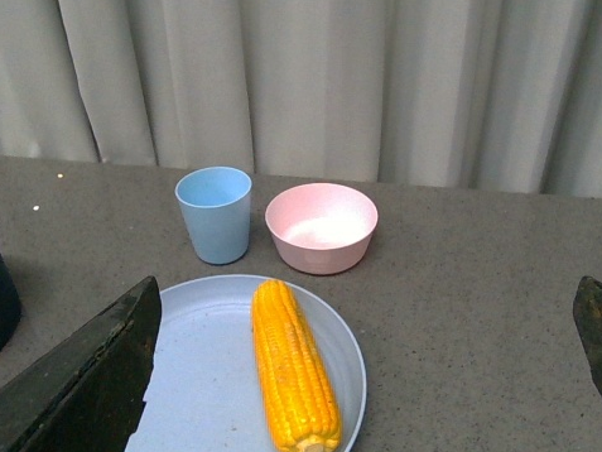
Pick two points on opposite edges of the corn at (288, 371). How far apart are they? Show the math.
Real span: about 4.8 cm
Opposite edges: (260, 381), (322, 361)
Span in the image = sqrt((322 - 260)^2 + (381 - 361)^2) = 65 px
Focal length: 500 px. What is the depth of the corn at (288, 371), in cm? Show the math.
Depth = focal length * real span / span in the image = 500 * 4.8 / 65 = 36.9 cm
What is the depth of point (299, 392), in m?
0.346
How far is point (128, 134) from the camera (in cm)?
70.2
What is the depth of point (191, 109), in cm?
65.7
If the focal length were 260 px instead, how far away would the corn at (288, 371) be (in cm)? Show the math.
Depth = focal length * real span / span in the image = 260 * 4.8 / 65 = 19.2 cm
